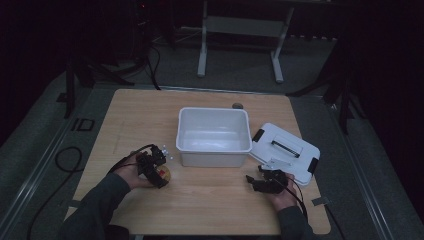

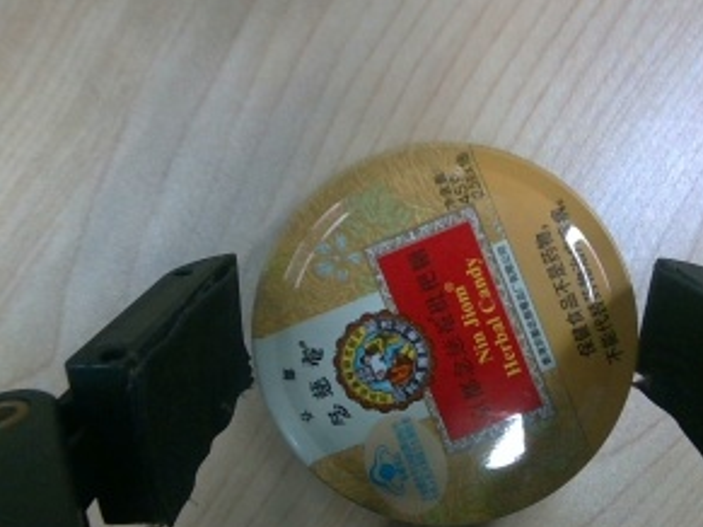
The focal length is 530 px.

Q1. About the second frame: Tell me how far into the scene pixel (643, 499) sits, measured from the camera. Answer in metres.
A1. 0.112 m.

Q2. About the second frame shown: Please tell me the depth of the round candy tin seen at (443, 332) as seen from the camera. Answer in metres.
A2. 0.081 m.

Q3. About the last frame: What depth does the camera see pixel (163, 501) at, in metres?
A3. 0.069 m.

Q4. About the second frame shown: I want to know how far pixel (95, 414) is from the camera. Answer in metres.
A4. 0.066 m.

